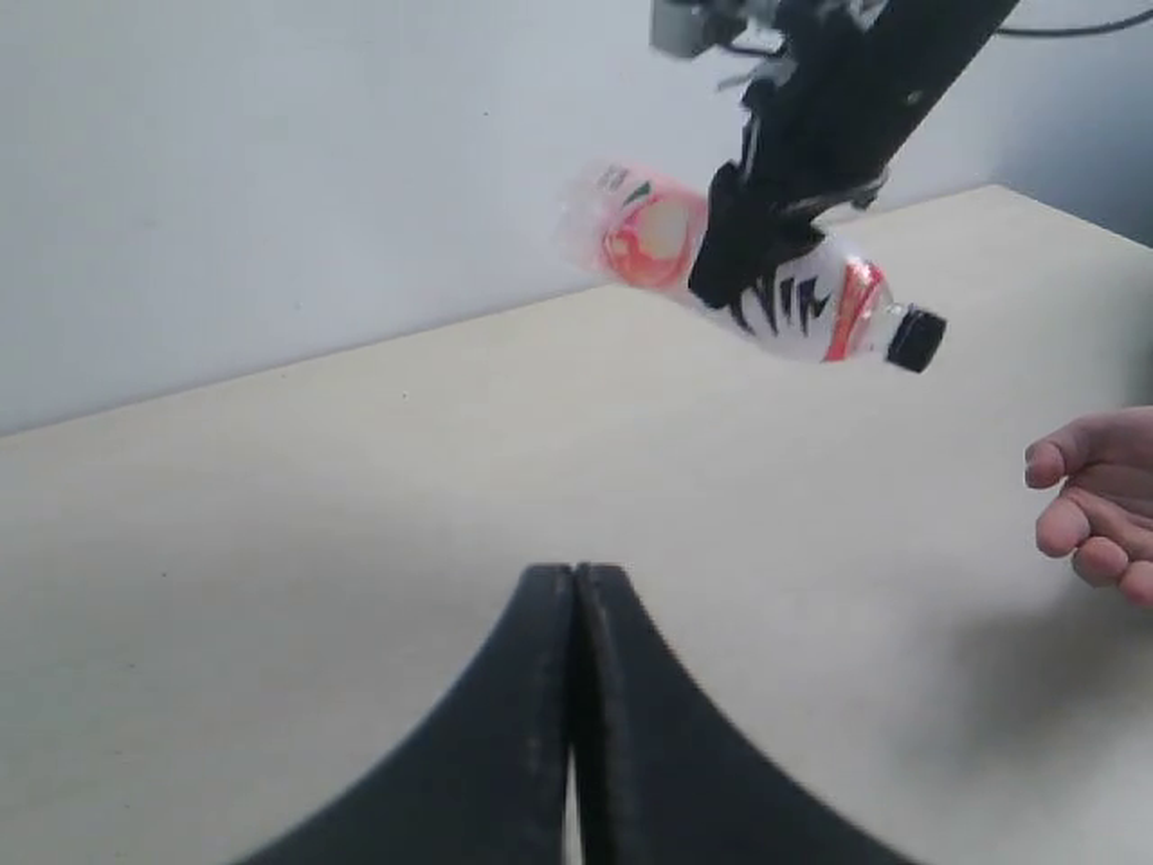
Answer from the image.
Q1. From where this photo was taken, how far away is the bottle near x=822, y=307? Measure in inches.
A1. Roughly 14.8 inches.

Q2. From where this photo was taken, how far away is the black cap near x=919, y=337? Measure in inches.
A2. Roughly 14.8 inches.

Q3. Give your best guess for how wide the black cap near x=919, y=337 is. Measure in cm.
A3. I'd estimate 1.9 centimeters.

